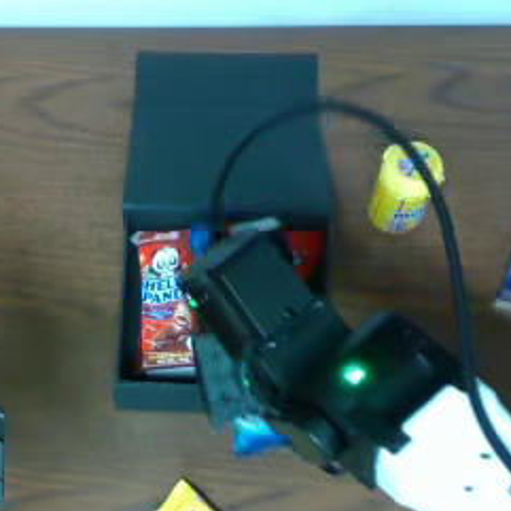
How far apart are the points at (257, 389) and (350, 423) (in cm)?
13.0
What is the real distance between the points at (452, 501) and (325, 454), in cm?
6.7
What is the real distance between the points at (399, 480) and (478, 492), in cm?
4.0
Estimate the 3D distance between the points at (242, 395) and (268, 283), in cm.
15.1
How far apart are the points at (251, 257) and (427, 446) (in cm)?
13.9
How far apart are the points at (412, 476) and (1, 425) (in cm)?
29.1
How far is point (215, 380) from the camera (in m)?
0.660
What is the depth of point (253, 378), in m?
0.617
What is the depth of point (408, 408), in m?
0.477
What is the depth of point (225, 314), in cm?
54.9
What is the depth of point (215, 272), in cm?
53.1
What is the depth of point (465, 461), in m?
0.460
